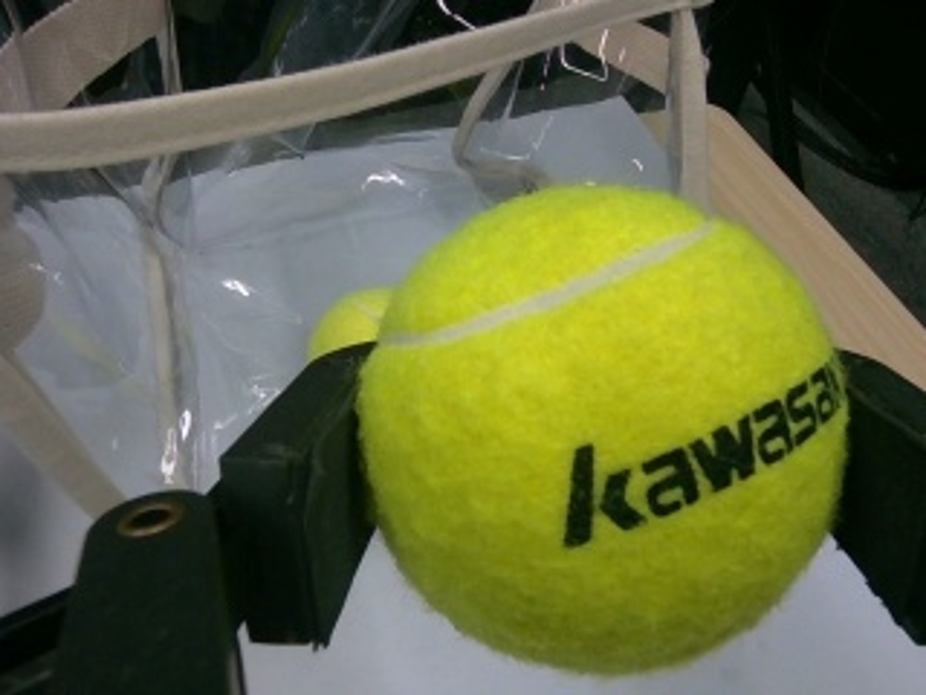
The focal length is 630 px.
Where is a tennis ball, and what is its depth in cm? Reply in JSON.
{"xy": [603, 409], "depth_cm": 6.7}
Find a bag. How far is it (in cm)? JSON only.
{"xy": [160, 218], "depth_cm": 35.1}
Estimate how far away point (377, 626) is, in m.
0.263
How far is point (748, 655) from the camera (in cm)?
26.9
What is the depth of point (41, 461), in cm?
16.9
